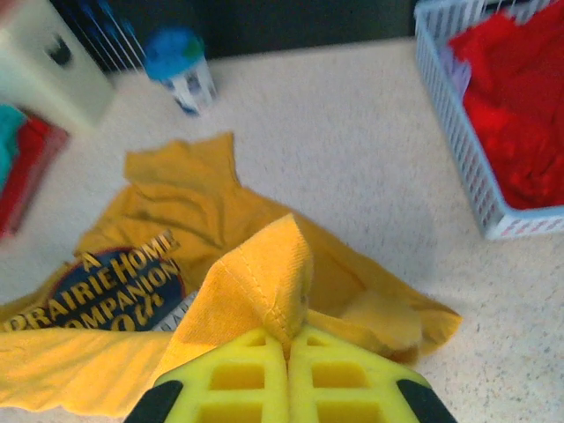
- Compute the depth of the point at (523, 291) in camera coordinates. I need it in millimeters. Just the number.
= 349
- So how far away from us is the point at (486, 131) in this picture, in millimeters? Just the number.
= 371
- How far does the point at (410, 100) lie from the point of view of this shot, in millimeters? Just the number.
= 497
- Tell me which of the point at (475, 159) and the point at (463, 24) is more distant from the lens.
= point at (463, 24)
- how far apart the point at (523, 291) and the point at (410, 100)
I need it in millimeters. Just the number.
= 293
